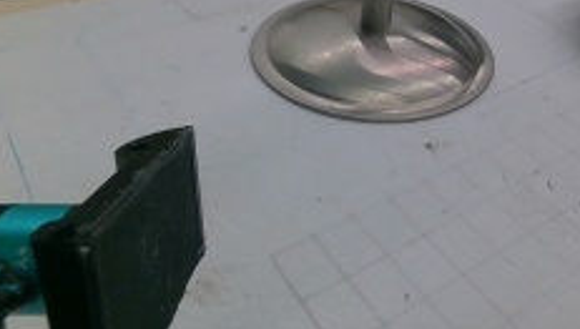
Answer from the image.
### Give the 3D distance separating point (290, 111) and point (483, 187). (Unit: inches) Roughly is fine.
My estimate is 4 in.

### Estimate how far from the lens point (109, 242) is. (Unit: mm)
Approximately 70 mm.

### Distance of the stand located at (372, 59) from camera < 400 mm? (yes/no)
yes

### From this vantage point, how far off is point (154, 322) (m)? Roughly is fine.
About 0.08 m from the camera.

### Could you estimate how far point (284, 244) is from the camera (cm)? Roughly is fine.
Maybe 22 cm.

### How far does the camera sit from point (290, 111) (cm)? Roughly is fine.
It's 29 cm away.

